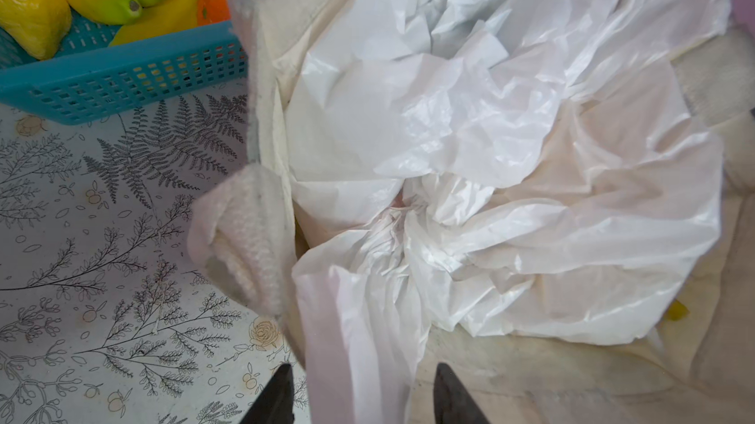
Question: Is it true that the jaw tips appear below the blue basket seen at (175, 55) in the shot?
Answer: Yes.

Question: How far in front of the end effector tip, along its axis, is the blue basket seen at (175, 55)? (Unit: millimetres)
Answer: 182 millimetres in the pointing direction.

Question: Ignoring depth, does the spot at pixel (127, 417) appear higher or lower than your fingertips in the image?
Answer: In the image, the spot at pixel (127, 417) appears lower than the fingertips.

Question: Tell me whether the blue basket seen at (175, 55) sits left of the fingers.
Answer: Yes.

